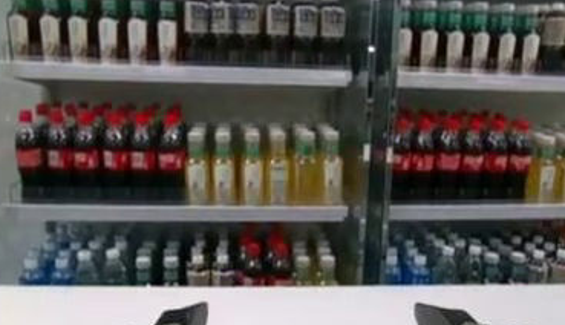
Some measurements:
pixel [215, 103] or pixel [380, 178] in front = Pixel [380, 178]
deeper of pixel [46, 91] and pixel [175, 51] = Pixel [46, 91]
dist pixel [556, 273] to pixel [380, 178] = 63 cm
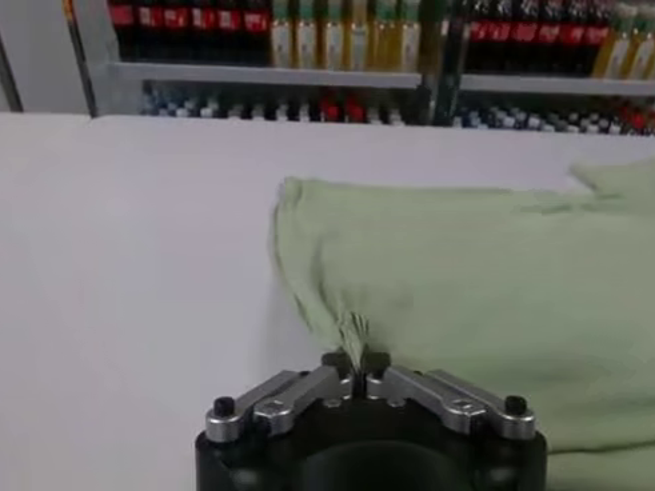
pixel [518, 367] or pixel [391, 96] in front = Pixel [518, 367]
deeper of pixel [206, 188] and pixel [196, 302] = Pixel [206, 188]
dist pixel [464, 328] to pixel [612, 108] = 158 cm
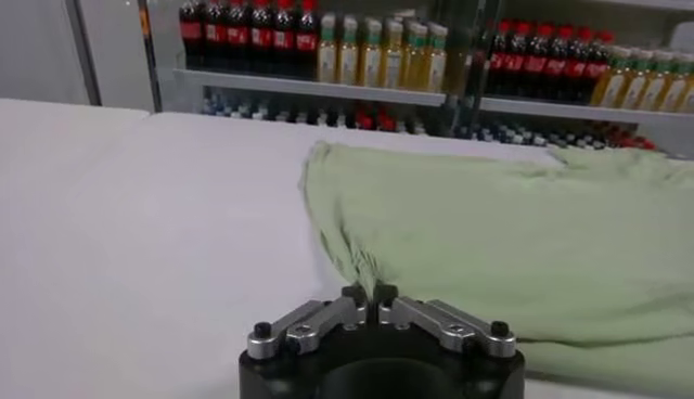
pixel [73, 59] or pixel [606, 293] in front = Pixel [606, 293]
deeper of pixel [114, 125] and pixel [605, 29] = Pixel [605, 29]
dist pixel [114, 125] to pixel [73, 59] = 168 cm
